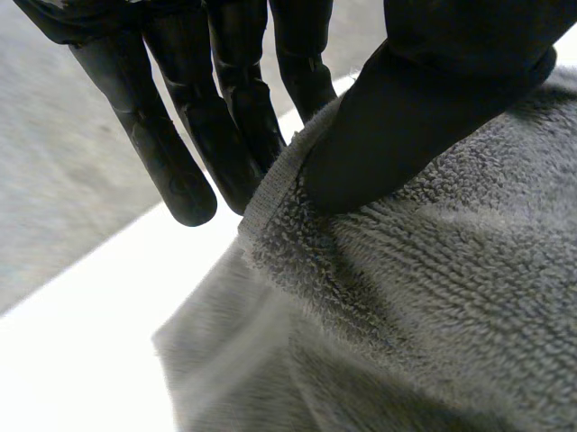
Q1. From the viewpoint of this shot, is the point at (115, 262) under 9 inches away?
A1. no

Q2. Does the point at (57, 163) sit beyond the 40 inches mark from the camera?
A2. no

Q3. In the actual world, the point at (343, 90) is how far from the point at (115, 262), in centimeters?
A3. approx. 55.7 centimeters

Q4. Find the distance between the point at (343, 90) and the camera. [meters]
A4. approx. 0.753 meters

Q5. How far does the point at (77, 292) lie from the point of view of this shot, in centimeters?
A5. approx. 45.6 centimeters

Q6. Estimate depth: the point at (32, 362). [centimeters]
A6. approx. 35.1 centimeters

